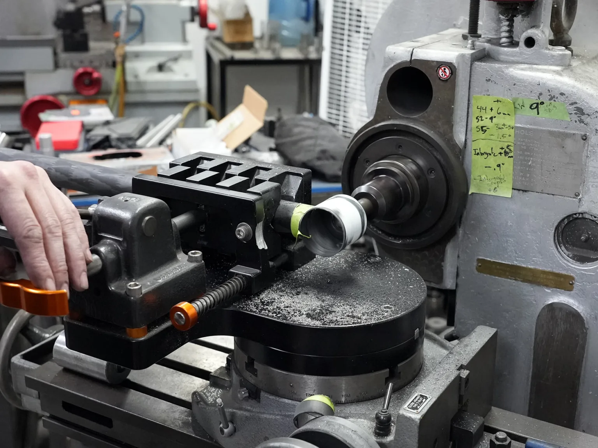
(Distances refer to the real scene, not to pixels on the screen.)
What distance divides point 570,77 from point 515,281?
349 millimetres

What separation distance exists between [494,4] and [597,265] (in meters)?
0.48

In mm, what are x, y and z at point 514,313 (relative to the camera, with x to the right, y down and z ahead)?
(374, 155, 1169)

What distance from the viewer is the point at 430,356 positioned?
1025 mm

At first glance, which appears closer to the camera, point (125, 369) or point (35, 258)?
point (35, 258)

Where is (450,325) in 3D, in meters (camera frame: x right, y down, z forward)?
(0.30, 0.20, 1.33)

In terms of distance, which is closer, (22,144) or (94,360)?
(94,360)

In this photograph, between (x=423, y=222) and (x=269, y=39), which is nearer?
(x=423, y=222)

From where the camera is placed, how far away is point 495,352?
1.02 metres

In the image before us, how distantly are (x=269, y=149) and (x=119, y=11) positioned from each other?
113cm

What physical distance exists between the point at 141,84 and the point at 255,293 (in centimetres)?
211

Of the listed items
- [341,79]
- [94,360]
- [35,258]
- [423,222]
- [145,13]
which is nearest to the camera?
[35,258]

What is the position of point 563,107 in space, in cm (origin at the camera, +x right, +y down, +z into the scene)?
(41, -18, 104)

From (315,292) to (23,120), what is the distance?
6.50 feet

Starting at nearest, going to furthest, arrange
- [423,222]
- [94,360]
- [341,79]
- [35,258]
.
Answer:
[35,258] → [94,360] → [423,222] → [341,79]

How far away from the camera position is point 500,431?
0.91 meters

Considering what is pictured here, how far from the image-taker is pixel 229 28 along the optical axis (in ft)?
11.2

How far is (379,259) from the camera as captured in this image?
1.04 m

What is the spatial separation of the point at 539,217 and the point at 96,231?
702 mm

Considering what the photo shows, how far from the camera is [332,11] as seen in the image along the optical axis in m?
2.20

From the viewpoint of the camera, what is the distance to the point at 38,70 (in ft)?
8.41

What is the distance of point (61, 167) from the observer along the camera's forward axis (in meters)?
1.23

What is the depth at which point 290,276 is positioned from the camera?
3.23ft
